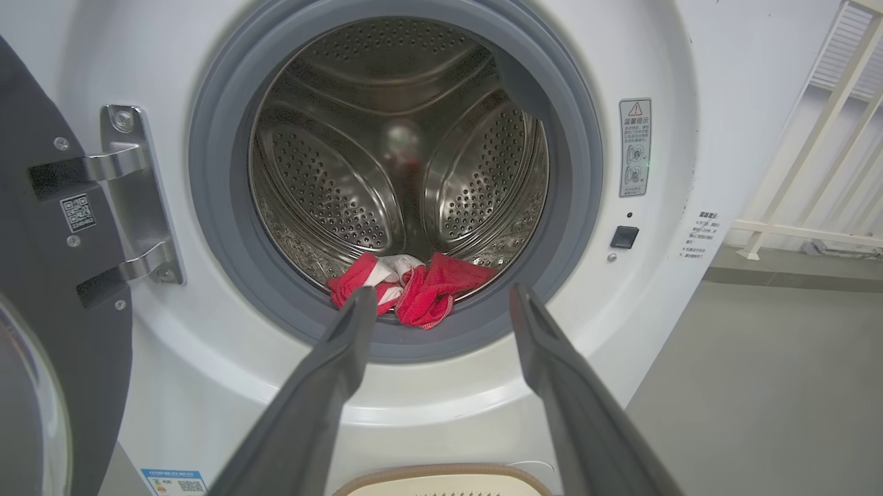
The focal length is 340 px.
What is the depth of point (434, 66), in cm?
52.7
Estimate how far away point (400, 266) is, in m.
0.447
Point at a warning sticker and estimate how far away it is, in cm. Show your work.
Pixel: (636, 122)
Edges: (635, 100), (635, 195)
Apparent size = 195 − 100 = 95 px
Actual size ≈ 8.1 cm
Distance from the camera = focal length × actual size ÷ apparent size = 340 × 8.1 ÷ 95 = 29.0 cm
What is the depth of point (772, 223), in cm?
136.1
